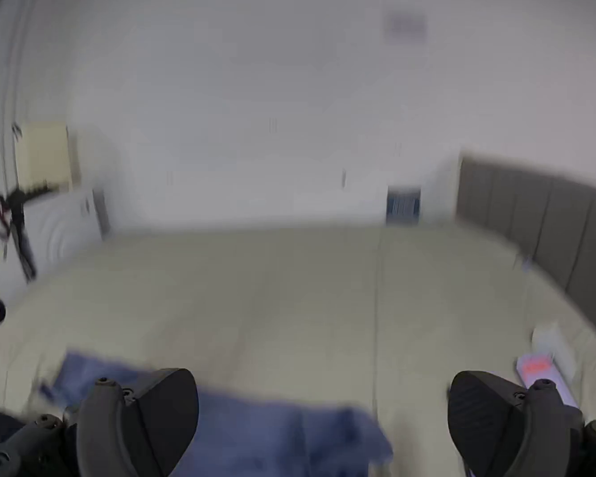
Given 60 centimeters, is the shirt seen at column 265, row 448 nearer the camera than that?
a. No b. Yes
b

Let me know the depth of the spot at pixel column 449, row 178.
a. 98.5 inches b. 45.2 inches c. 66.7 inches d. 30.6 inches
b

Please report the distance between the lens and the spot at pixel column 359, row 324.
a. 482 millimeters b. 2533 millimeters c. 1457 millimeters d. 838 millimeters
a

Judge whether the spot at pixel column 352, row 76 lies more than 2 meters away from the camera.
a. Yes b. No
b

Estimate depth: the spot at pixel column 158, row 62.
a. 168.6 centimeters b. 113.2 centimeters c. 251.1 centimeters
b

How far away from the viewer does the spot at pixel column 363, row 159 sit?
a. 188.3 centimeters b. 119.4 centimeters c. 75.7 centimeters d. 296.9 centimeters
b

